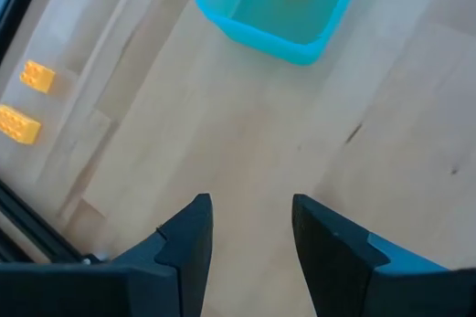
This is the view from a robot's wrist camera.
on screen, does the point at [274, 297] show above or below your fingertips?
below
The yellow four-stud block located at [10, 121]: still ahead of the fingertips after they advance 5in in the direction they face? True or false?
true
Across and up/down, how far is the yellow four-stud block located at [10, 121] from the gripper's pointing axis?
0.299m left and 0.030m down
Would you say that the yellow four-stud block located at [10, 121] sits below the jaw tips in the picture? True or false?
false
